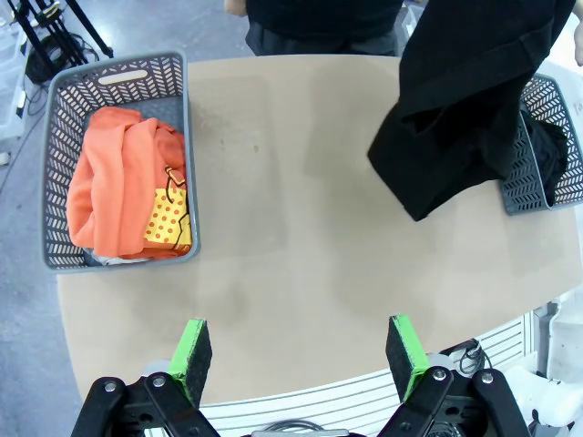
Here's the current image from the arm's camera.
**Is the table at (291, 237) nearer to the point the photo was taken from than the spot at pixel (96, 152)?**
No.

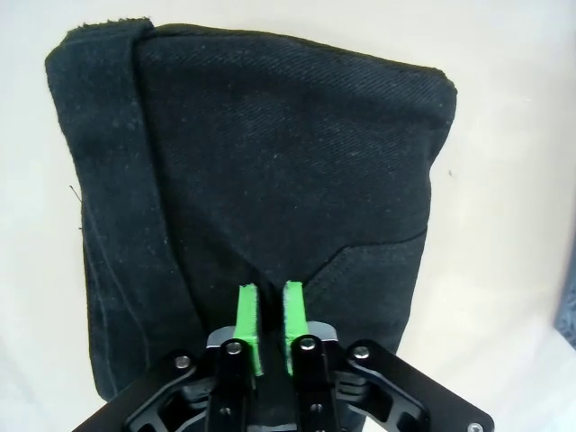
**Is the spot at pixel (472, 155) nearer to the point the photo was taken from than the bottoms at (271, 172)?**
No.

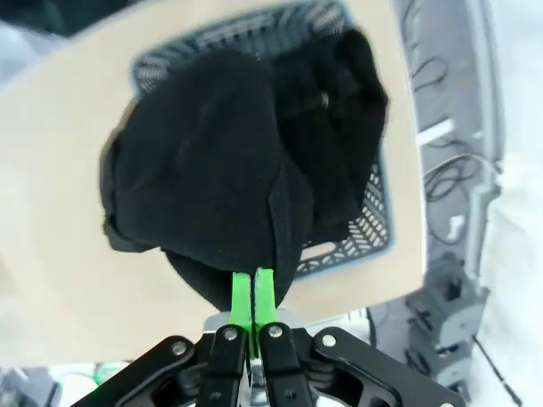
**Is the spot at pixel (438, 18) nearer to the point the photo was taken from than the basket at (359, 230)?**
No.

